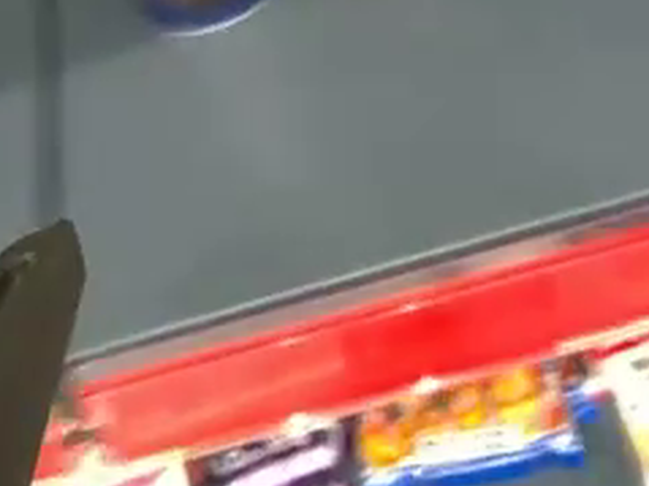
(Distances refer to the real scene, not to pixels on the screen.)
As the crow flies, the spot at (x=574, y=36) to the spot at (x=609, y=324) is eleven centimetres.
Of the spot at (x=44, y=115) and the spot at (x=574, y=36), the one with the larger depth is the spot at (x=44, y=115).
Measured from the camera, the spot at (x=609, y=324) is thirty centimetres away.
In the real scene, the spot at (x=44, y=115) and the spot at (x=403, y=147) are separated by fifteen centimetres, point to point.
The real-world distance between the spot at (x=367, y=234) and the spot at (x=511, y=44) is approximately nine centimetres.
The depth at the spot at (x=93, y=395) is thirty-one centimetres.
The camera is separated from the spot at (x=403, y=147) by thirty-one centimetres.
